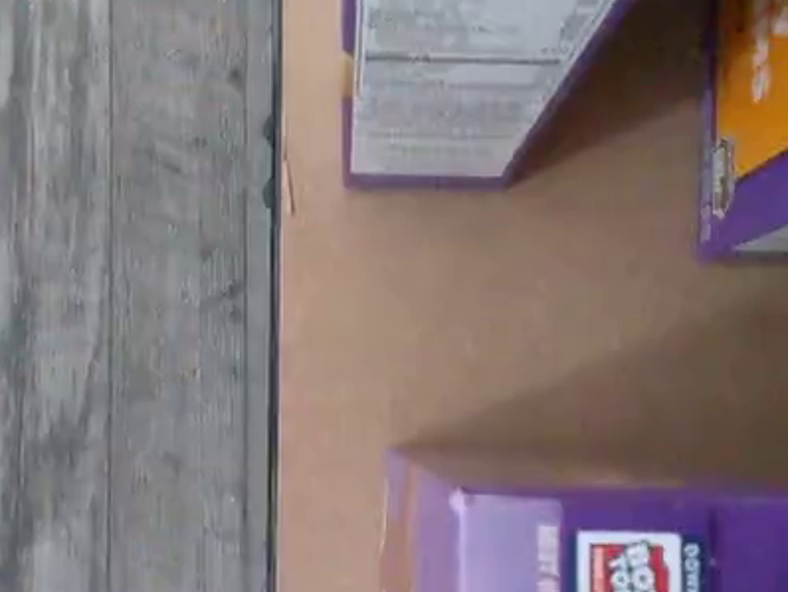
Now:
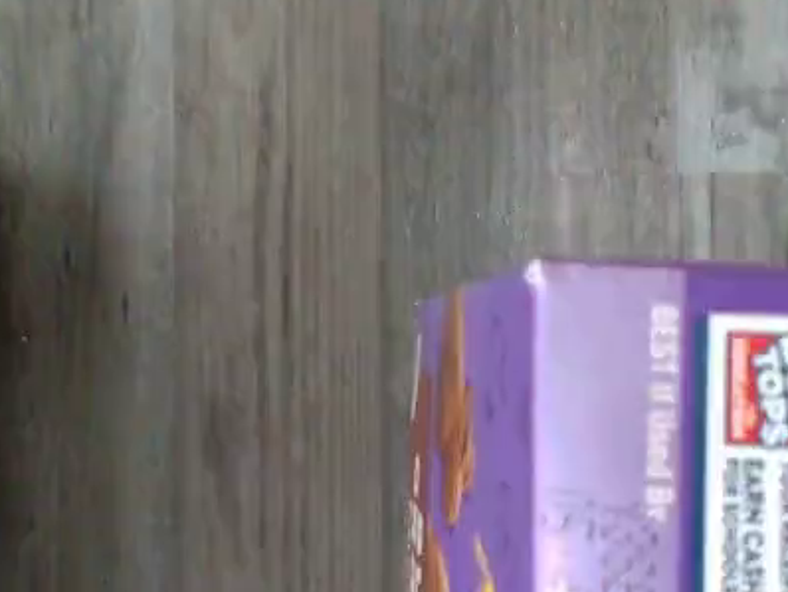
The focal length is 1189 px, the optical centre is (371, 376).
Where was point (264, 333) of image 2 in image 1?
out of view
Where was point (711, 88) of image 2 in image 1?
out of view
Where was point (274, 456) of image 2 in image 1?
out of view
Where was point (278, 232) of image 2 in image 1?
out of view
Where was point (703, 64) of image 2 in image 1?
out of view
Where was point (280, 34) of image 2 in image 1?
out of view
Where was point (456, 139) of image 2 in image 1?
out of view
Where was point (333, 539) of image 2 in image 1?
out of view
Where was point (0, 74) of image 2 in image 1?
out of view
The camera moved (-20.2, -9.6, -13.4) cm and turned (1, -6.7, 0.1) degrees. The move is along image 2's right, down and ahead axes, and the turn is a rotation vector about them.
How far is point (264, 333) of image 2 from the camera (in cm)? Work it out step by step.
Match in image 1: out of view, so can't triangulate
Estimated depth ≈ 57.8 cm
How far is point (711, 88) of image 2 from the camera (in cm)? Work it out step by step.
Match in image 1: out of view, so can't triangulate
Estimated depth ≈ 56.5 cm
